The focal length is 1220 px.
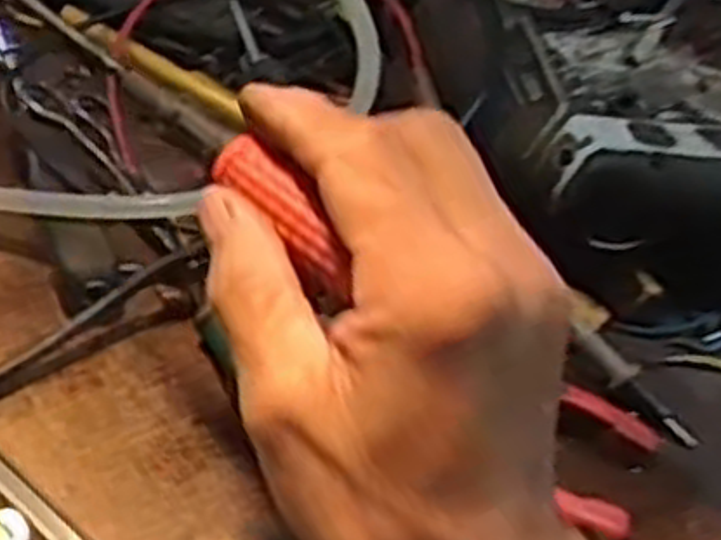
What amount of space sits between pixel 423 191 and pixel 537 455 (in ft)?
0.23

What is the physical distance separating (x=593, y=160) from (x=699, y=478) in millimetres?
118

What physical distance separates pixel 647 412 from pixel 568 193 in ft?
0.27

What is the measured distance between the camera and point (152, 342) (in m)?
0.44

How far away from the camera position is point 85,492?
39.7 cm

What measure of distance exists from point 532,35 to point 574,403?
5.51 inches

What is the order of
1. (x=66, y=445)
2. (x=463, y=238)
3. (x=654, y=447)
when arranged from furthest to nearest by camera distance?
(x=654, y=447) > (x=66, y=445) > (x=463, y=238)

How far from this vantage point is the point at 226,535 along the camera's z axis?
0.40 metres

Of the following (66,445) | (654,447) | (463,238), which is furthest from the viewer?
(654,447)

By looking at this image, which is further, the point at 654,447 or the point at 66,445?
the point at 654,447

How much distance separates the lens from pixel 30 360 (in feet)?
1.39

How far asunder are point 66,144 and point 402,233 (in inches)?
9.42

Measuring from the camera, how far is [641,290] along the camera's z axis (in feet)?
1.61

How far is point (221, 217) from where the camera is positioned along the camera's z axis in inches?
12.55

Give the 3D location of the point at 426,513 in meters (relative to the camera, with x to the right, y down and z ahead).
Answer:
(0.015, 0.057, 0.294)

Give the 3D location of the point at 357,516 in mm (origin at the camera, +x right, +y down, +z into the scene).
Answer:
(-1, 59, 296)

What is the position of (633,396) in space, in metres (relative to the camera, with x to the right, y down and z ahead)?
(0.094, 0.046, 0.467)

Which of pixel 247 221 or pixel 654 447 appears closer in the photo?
pixel 247 221

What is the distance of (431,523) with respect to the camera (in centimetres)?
29.5

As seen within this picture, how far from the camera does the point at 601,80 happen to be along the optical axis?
549mm

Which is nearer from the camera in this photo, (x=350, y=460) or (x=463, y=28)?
(x=350, y=460)

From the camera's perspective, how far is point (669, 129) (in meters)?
0.47

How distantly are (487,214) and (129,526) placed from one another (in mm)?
166
